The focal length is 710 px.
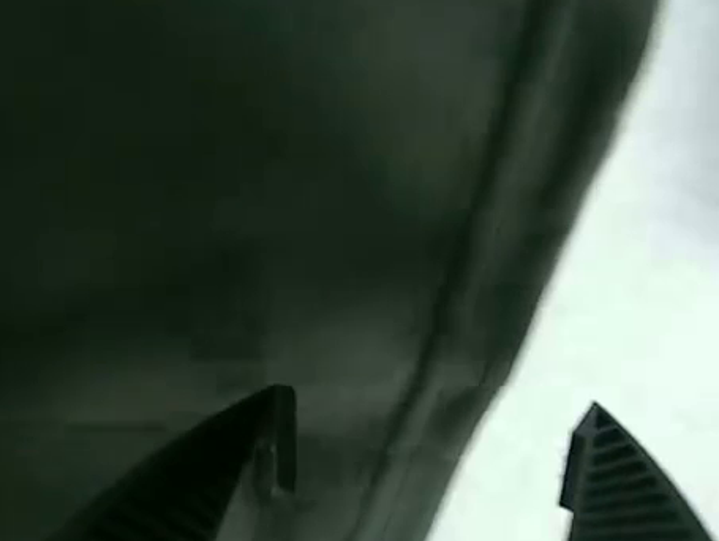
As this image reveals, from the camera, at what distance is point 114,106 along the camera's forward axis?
0.139 m

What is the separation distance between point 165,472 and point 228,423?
0.017 m

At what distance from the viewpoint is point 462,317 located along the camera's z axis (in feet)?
0.518

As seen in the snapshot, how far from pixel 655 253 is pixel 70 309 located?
0.123 meters

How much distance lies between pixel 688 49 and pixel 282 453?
0.347 feet

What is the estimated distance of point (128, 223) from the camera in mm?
145

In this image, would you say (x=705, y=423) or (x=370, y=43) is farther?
(x=705, y=423)

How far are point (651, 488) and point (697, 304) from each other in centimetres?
6.8

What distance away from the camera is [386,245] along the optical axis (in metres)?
0.151

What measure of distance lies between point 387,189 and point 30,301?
78 millimetres

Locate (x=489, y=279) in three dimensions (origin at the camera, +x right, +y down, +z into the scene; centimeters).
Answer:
(2.8, 0.2, 15.5)

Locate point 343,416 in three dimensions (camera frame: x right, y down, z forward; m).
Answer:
(-0.004, 0.035, 0.166)

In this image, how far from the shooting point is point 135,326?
0.151 metres

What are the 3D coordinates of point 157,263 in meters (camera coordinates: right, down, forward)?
(-0.042, -0.001, 0.148)

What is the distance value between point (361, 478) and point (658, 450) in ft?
0.234

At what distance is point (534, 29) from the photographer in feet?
0.445

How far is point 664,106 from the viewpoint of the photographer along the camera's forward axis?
14.2cm

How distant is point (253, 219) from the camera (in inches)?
5.79

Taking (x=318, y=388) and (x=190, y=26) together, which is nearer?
(x=190, y=26)

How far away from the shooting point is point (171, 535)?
8.9 cm
